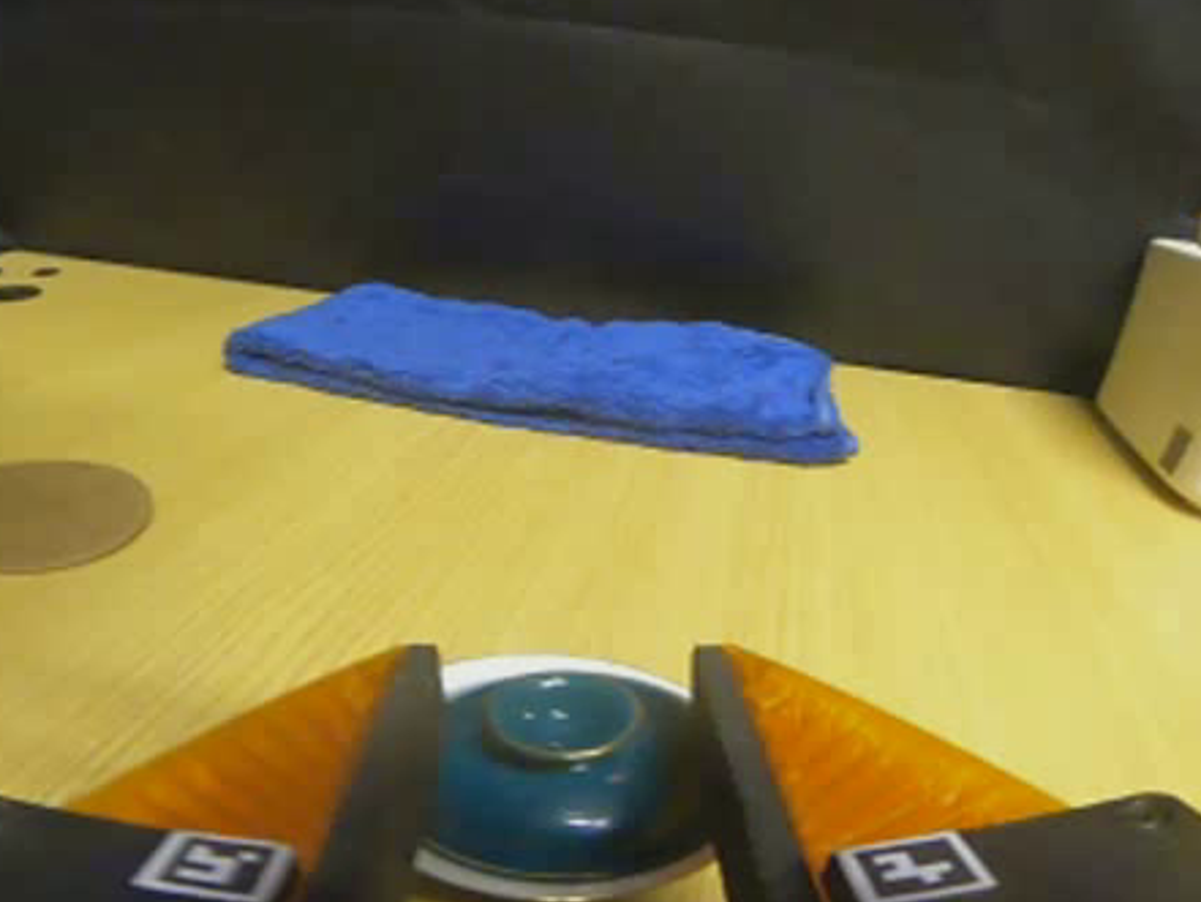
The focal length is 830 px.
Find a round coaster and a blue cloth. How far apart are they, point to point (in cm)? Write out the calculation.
Round coaster: at (17, 513), depth ≈ 26.4 cm
Blue cloth: at (684, 385), depth ≈ 45.3 cm
Offset across the image ≈ 28.5 cm
Depth offset = 45.3 - 26.4 = 18.9 cm
Straight-line distance = sqrt(offset across the image^2 + depth offset^2) = sqrt(28.5^2 + 18.9^2) = 34.2 cm
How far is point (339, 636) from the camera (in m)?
0.239
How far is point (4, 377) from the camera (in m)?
0.383
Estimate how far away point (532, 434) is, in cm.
41.1
